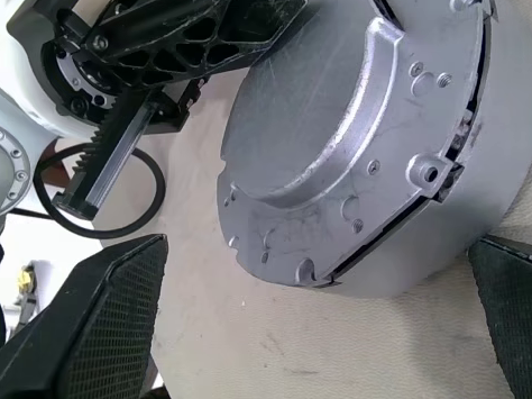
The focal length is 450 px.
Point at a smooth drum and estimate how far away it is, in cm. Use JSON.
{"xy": [385, 132], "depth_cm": 8.9}
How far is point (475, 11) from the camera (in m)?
0.084
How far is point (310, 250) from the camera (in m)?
0.098
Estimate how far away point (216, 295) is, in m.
0.191
